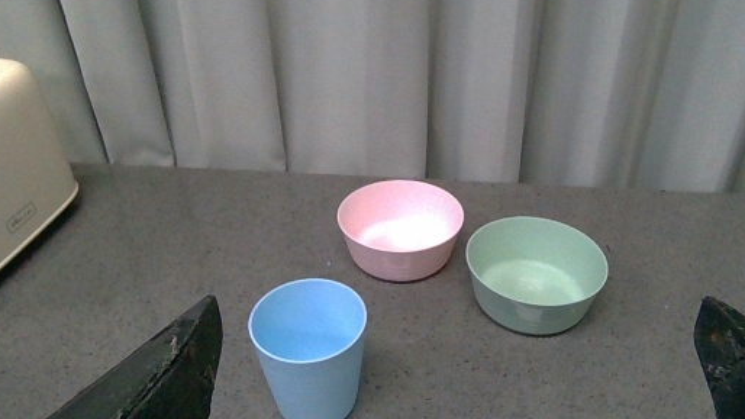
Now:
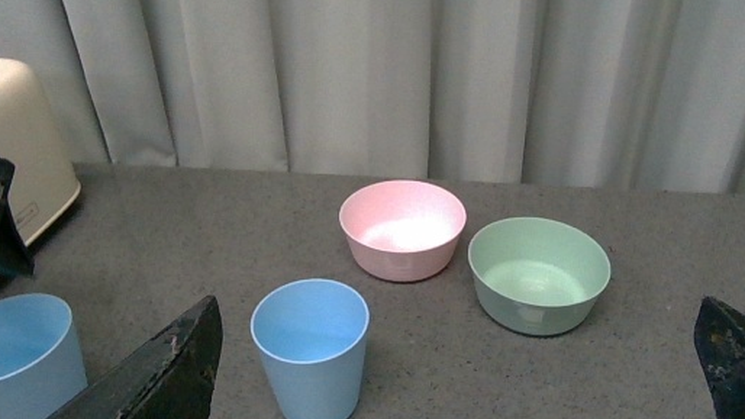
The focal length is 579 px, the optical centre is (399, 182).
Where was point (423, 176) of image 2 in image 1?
[422, 175]
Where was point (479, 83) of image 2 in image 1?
[476, 83]
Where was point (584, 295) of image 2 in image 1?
[582, 294]
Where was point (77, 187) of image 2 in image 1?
[75, 188]
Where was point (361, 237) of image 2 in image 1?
[359, 236]
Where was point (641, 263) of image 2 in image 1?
[638, 262]
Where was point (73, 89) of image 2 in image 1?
[71, 89]
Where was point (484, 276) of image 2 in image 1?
[482, 275]
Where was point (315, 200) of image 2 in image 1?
[313, 200]
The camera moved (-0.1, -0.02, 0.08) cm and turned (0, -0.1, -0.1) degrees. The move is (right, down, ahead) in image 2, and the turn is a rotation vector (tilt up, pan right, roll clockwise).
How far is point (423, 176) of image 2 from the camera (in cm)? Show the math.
Match in image 1: (422, 175)
Lens distortion: small
Corrected for the turn = (422, 175) rotated by (0, 0.1, 0.1) degrees = (423, 175)
Disparity in y = 175 - 176 = -1 px, too small to triangulate
Depth by eye: about 71.0 cm
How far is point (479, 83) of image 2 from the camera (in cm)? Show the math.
Match in image 1: (476, 83)
Lens distortion: small
Corrected for the turn = (476, 83) rotated by (0, 0.1, 0.1) degrees = (477, 83)
Disparity in x = 477 - 479 = -2 px, too small to triangulate
Depth by eye: about 63.8 cm
